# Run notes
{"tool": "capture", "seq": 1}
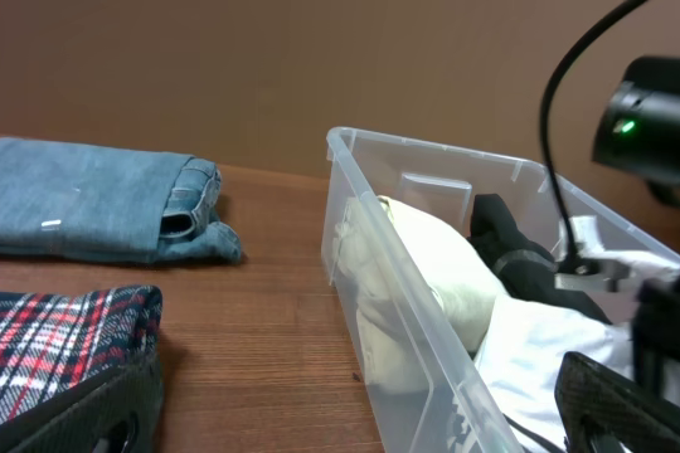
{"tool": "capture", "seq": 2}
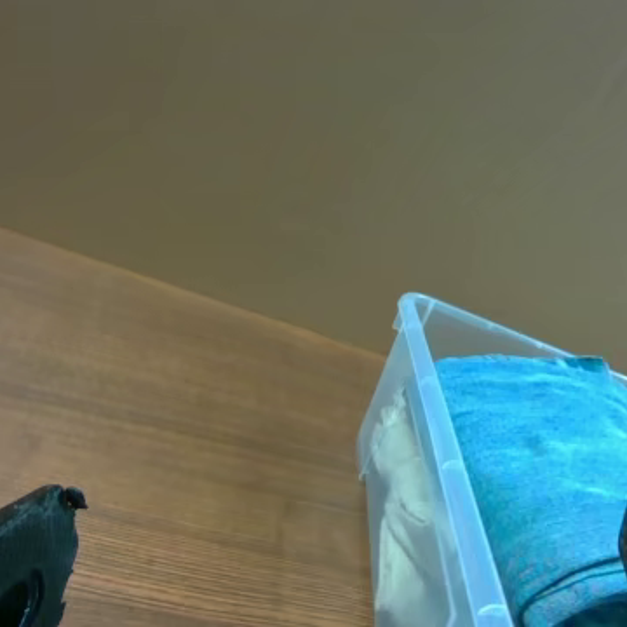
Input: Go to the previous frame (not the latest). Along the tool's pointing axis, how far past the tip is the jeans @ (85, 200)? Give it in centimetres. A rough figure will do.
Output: 26 cm
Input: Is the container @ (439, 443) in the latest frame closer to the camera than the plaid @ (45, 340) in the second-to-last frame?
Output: no
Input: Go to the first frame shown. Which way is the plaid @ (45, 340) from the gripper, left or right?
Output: left
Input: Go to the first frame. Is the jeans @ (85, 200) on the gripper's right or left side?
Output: left
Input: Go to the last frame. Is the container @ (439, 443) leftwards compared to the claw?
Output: no
